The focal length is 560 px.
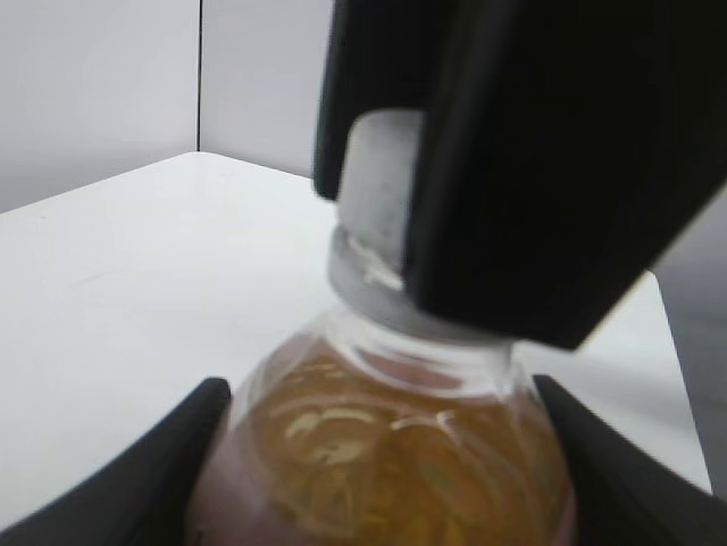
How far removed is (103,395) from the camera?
29.7cm

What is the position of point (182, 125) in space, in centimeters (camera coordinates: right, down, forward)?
(-21.9, -15.6, 68.0)

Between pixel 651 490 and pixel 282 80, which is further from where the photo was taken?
pixel 282 80

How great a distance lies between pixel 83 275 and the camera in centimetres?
39.8

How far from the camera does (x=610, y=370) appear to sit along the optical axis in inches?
15.17

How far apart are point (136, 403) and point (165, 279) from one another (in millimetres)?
131

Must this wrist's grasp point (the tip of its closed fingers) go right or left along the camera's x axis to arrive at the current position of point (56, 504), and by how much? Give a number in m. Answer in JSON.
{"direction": "left", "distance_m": 0.044}

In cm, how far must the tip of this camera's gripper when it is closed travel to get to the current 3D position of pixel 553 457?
3.7

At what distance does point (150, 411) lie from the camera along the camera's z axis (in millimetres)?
291

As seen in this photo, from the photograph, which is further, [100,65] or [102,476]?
[100,65]

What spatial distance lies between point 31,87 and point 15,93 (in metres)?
0.016

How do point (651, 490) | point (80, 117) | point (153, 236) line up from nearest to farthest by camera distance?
point (651, 490), point (153, 236), point (80, 117)

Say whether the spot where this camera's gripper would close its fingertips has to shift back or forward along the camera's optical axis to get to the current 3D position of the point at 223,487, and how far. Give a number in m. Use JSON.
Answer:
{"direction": "back", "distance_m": 0.031}

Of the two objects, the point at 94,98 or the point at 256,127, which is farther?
the point at 256,127

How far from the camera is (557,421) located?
98mm

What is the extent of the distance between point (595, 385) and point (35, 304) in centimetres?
36.5

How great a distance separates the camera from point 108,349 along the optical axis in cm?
33.0

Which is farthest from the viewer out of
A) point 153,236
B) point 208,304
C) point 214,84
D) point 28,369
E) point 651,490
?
point 214,84

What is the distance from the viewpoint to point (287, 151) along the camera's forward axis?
0.655 metres

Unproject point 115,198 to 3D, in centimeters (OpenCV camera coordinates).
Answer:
(-23.1, -5.2, 52.3)

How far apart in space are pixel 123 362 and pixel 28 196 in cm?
30.9

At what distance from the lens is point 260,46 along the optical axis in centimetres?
61.9

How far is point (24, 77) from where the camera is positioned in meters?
0.500

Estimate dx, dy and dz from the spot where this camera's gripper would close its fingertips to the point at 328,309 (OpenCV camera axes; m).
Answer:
(-0.028, 0.005, 0.283)

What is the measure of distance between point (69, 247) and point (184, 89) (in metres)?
0.300

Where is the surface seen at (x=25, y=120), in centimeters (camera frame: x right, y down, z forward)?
(-30.8, -12.2, 51.4)

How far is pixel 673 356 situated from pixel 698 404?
0.726 ft
